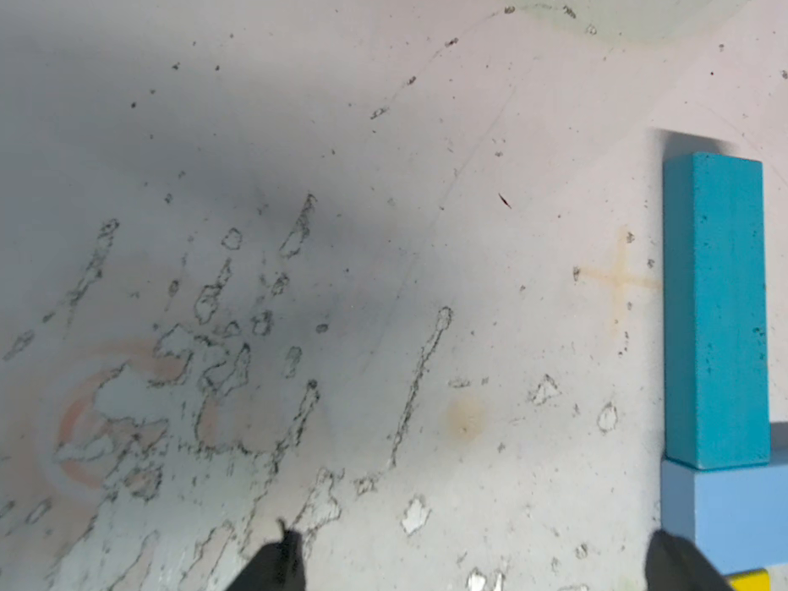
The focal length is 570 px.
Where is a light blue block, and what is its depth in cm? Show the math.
Location: (714, 368)
Endpoints: (663, 312), (765, 309)
Apparent size = √((765 − 663)² + (312 − 309)²) = 102 px
Actual size ≈ 3.1 cm
Depth = focal length × actual size ÷ apparent size = 570 × 3.1 ÷ 102 = 17.3 cm
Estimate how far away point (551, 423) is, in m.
0.17
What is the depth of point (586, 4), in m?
0.18
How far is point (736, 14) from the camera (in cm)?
20.3
